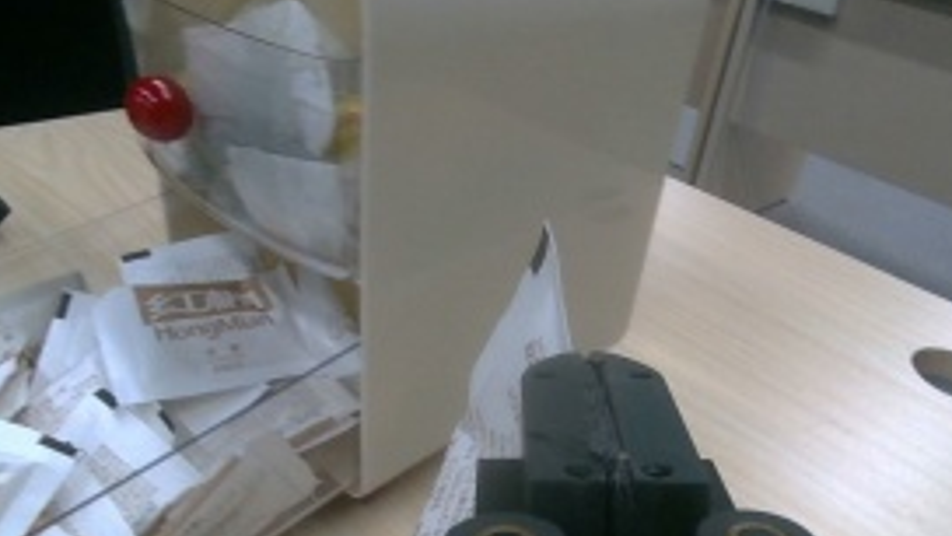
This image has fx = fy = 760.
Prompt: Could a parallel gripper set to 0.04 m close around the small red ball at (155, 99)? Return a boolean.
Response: true

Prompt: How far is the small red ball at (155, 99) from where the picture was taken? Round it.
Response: 0.20 m

